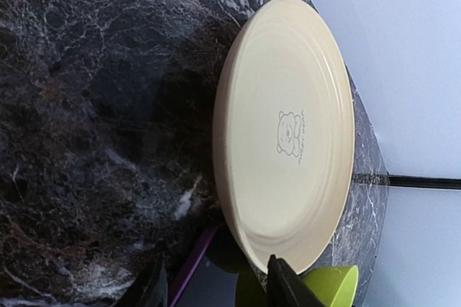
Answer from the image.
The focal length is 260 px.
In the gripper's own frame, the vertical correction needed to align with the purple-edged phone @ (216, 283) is 4.2 centimeters down.
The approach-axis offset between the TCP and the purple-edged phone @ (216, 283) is 2.3 centimeters.
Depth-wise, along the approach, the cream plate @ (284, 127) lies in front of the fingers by 10.9 centimeters.
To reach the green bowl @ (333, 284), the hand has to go right.
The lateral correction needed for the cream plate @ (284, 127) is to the right.
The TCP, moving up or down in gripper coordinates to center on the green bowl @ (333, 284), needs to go 10.8 centimeters down.
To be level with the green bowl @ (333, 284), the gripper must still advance 5.3 centimeters.
